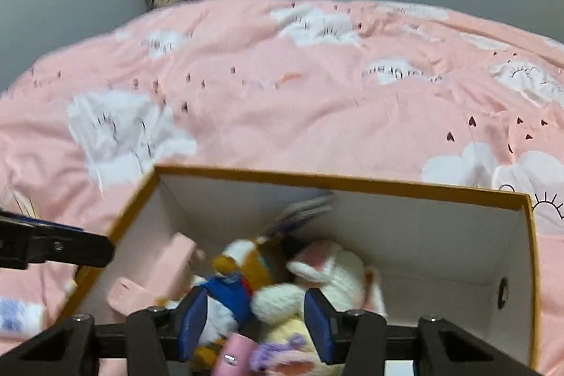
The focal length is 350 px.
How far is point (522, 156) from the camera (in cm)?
33.9
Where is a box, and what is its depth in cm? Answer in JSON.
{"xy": [453, 252], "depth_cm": 23.1}
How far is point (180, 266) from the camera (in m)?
0.286
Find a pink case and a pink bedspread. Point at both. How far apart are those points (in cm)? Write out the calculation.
Pink case: pixel (233, 371), depth ≈ 19.6 cm
Pink bedspread: pixel (375, 65), depth ≈ 62.4 cm
Difference across the image ≈ 46.2 cm
Depth difference = 62.4 − 19.6 = 42.8 cm
Straight-line distance = √(difference across the image² + depth difference²) = √(46.2² + 42.8²) = 63.0 cm
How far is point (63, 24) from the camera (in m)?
1.450
